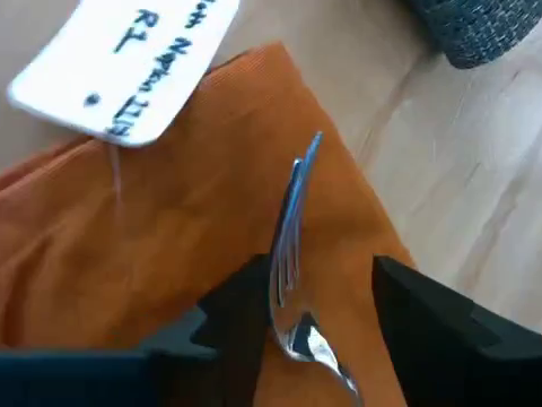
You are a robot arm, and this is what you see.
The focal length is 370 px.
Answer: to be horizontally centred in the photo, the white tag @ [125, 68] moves right.
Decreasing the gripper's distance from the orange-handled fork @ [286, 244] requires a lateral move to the left.
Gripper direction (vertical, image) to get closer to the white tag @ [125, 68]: up.
